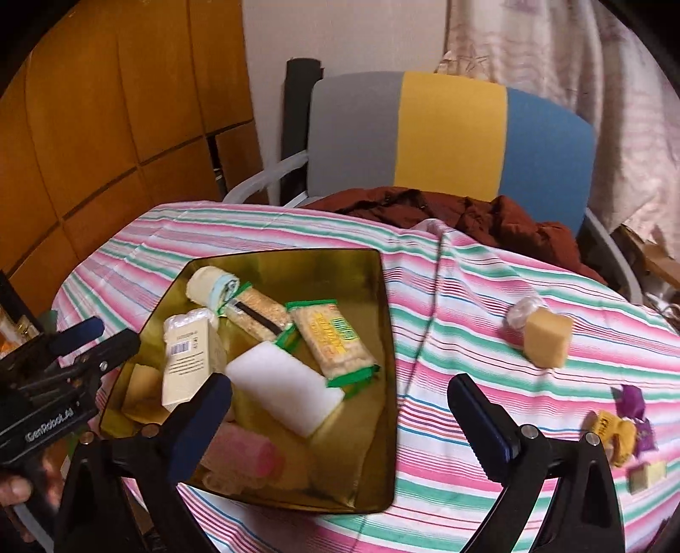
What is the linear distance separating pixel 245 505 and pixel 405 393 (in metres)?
0.180

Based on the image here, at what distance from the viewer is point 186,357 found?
0.207m

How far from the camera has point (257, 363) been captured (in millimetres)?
229

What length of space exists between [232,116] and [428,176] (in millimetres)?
1033

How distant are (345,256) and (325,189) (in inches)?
31.34

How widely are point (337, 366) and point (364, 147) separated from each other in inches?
34.67

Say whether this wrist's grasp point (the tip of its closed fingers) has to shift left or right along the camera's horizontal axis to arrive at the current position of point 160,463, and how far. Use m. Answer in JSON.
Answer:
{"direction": "left", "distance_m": 0.051}

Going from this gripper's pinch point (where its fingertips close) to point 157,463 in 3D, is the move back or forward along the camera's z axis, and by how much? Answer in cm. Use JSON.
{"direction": "back", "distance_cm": 8.0}

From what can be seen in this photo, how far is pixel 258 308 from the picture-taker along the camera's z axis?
11.71 inches

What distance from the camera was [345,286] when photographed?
0.342 m

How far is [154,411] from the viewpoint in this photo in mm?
189

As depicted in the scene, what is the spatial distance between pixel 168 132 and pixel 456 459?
129.1 cm

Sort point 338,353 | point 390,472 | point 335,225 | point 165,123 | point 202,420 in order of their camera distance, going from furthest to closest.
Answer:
point 165,123 → point 335,225 → point 338,353 → point 390,472 → point 202,420

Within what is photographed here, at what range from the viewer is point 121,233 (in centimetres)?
61.5

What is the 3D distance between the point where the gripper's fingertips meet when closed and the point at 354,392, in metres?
0.121

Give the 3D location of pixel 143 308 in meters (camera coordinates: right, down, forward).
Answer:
(-0.323, 0.016, 0.347)

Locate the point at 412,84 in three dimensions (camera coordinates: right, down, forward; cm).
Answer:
(25.5, -74.4, 65.9)

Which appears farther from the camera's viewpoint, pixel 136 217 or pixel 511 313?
pixel 136 217

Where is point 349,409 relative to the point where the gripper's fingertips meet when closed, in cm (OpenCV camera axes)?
(0.9, 6.5, 9.7)

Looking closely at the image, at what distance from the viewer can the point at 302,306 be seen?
10.98 inches

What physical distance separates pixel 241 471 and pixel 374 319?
0.699 feet

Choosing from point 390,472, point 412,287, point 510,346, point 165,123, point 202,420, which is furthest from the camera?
point 165,123

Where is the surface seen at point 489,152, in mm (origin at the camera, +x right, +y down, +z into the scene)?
(496, -480, 663)

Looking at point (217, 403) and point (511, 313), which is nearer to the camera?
point (217, 403)

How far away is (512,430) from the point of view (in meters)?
0.063

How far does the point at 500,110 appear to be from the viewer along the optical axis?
574mm

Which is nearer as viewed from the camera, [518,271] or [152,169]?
[518,271]
